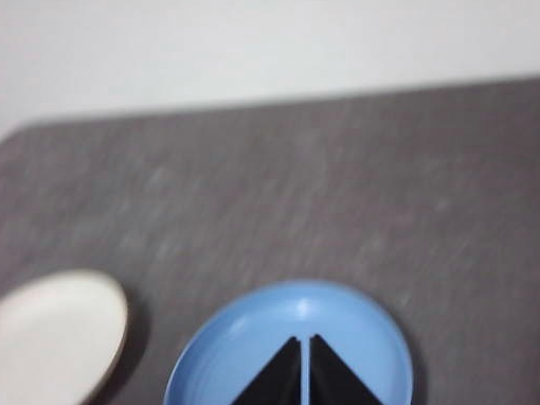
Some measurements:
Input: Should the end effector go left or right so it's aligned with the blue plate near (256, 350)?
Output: Left
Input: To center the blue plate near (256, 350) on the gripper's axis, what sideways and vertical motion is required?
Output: 0.042 m to the left; 0.179 m down
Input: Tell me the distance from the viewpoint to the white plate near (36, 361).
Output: 0.471 m
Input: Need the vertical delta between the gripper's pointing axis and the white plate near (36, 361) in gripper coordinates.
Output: 0.212 m down
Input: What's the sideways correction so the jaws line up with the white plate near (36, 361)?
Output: 0.262 m to the left
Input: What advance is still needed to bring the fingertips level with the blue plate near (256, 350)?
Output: 0.260 m
